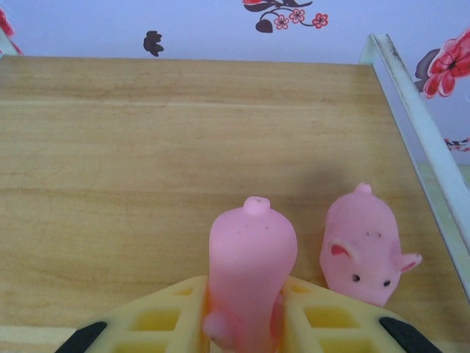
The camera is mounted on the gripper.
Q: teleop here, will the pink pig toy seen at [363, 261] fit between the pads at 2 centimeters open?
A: No.
